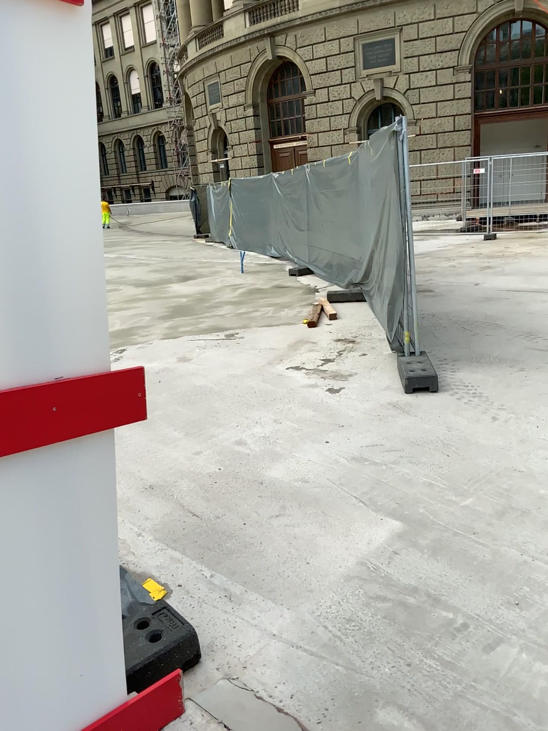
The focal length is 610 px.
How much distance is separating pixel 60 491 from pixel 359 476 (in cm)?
216

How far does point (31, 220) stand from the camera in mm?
1341

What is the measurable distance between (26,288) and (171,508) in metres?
2.05

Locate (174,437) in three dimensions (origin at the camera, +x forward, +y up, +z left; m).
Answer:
(4.09, -0.49, 0.68)

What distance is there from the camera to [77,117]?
4.57 feet

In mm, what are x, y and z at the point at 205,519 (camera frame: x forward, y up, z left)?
(3047, -783, 349)

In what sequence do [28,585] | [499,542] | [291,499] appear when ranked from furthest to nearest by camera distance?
[291,499] > [499,542] > [28,585]

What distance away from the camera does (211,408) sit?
14.9 ft

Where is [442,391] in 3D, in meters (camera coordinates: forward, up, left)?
(4.55, -0.21, -1.25)

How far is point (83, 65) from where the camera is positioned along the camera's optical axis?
137cm

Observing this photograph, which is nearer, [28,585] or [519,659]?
[28,585]

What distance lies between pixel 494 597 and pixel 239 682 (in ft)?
3.37

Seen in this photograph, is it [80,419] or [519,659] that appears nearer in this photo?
[80,419]

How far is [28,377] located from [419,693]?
1538 mm

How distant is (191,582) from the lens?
2.56 meters

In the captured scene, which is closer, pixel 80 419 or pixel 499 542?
pixel 80 419

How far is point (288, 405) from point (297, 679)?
2.60m

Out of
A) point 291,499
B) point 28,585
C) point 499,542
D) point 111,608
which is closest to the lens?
point 28,585

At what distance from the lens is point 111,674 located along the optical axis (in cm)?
170

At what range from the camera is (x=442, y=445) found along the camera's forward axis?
145 inches

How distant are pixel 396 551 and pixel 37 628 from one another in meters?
1.63

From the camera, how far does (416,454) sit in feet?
11.8

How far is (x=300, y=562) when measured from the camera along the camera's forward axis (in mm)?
2643
